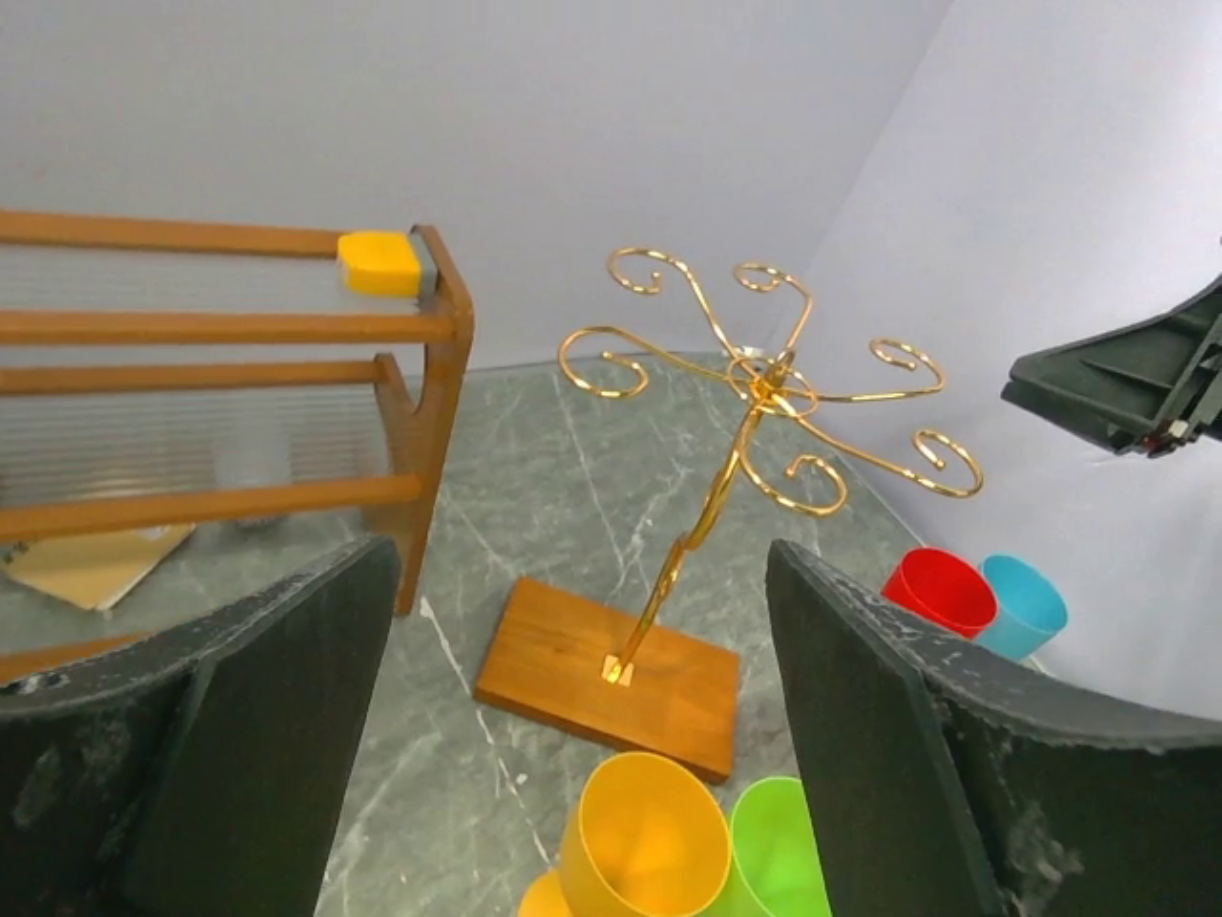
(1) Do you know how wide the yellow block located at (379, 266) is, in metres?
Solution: Around 0.045 metres
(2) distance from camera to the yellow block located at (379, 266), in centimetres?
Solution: Around 42.6 centimetres
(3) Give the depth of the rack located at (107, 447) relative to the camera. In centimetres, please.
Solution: Around 47.5 centimetres
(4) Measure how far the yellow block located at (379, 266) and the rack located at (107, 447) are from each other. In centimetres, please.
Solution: Around 22.2 centimetres
